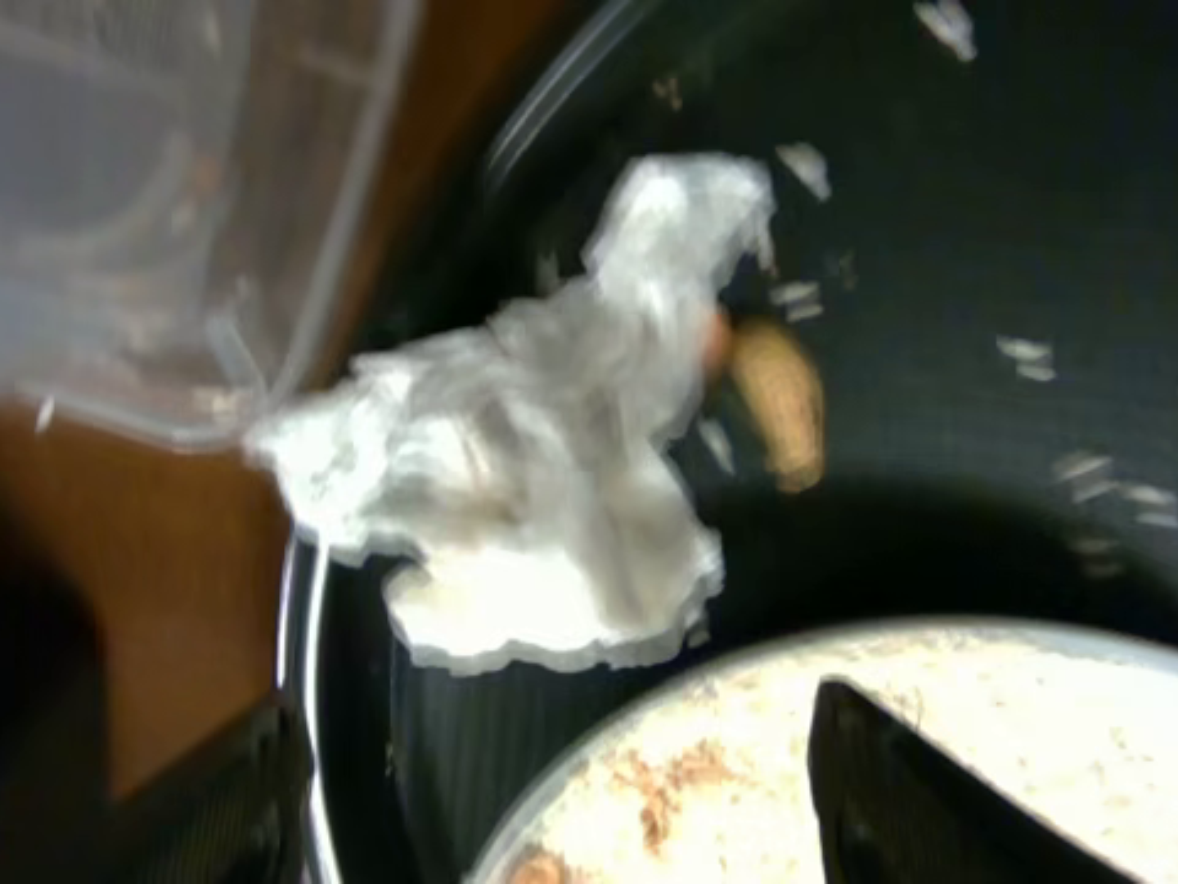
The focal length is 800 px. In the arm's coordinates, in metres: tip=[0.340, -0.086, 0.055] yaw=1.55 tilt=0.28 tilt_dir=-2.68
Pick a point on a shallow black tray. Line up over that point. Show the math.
Shallow black tray: at (1090, 205)
Going straight down, the gripper lands at: (586, 615)
Error right in the image ≈ 0.078 m
Error up in the image ≈ 0.064 m
Image right, in the arm's axes = (cos(yaw), sin(yaw)) = (cos(1.55), sin(1.55)) = (0.021, 1.000)
Image up, in the arm's axes = (-sin(yaw), cos(yaw)) = (-1.000, 0.021)
Move = error right × image right + error up × image up = 0.078 × (0.021, 1.000) + 0.064 × (-1.000, 0.021) = (-0.062, 0.079) m
Target = tip + move = (0.340, -0.086) + (-0.062, 0.079) = (0.278, -0.007) m
Distance to move = √((-0.062)² + 0.079²) = 0.100 m
Lined up already (within 0.02 m)? 0.100 ≥ 0.02, so no
